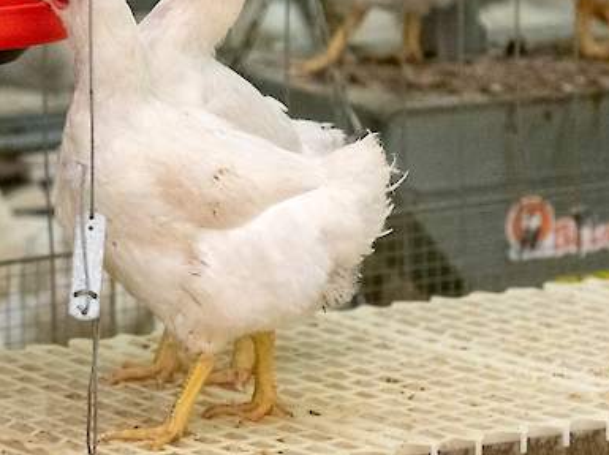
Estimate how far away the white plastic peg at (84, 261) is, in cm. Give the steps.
Opposite edges: (92, 215), (84, 321)
Real size ≈ 11.5 cm
Size in pixels = √((92 − 84)² + (321 − 215)²) = 106 px
Focal length ≈ 2550 px
Distance from the camera = focal length × real size ÷ size in pixels = 2550 × 11.5 ÷ 106 = 276.7 cm
